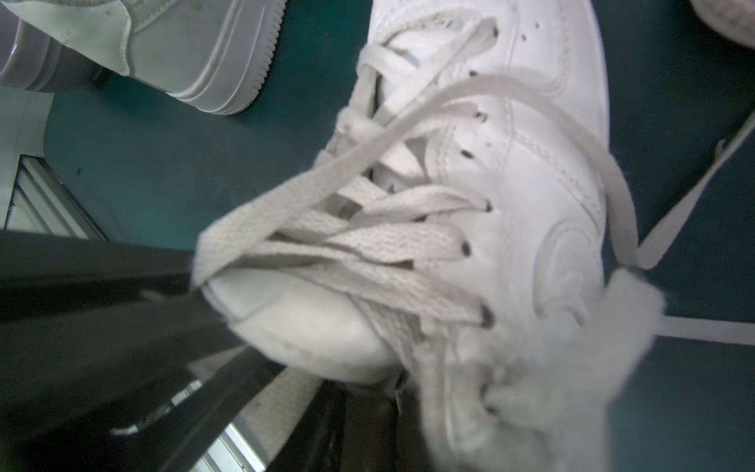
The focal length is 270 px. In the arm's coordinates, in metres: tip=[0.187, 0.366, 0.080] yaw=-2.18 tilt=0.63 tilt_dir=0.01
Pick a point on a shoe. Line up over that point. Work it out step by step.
Shoe: at (197, 48)
Where the gripper would land: (427, 328)
Gap right in the image ≈ -0.128 m
Gap up in the image ≈ 0.157 m
Image right, in the arm's axes = (cos(yaw), sin(yaw)) = (cos(-2.18), sin(-2.18)) = (-0.572, -0.820)
Image up, in the arm's axes = (-sin(yaw), cos(yaw)) = (0.820, -0.572)
Move = gap right × image right + gap up × image up = -0.128 × (-0.572, -0.820) + 0.157 × (0.820, -0.572) = (0.202, 0.015) m
Target = tip + move = (0.187, 0.366) + (0.202, 0.015) = (0.389, 0.381) m
Length of the move = √(0.202² + 0.015²) = 0.203 m
Lined up before the move (within 0.02 m)? 0.203 ≥ 0.02, so no
